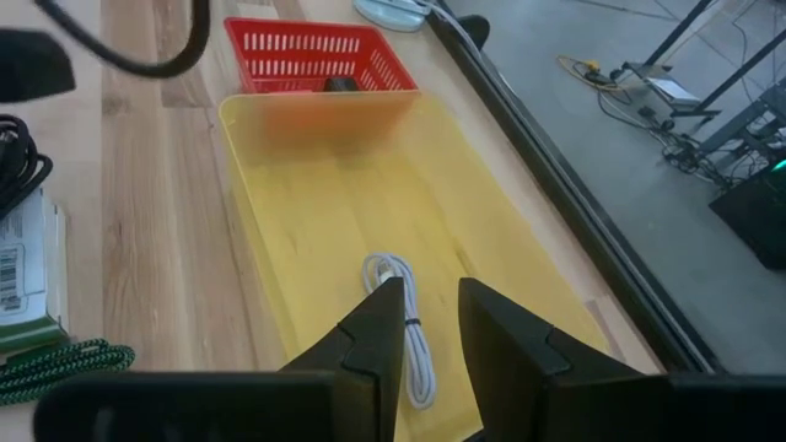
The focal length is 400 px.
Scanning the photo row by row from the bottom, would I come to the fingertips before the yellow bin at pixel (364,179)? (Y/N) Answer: Y
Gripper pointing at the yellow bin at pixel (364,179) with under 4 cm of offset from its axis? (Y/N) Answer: N
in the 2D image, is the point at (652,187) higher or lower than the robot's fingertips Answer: higher
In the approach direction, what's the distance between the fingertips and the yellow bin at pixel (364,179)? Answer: 25.9 cm
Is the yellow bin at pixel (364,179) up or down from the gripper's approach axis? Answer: down
